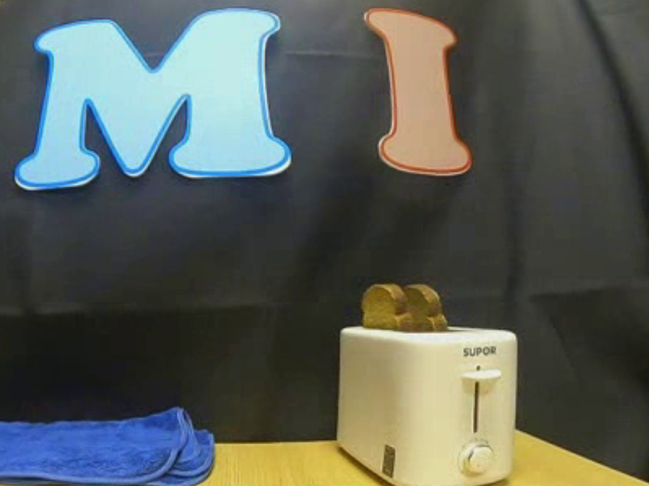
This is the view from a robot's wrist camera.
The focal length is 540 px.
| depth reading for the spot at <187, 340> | 60.6 cm |
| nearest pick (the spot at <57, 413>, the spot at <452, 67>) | the spot at <57, 413> |
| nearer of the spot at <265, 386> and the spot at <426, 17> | the spot at <265, 386> |
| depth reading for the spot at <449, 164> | 73.6 cm |
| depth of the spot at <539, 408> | 67.8 cm |
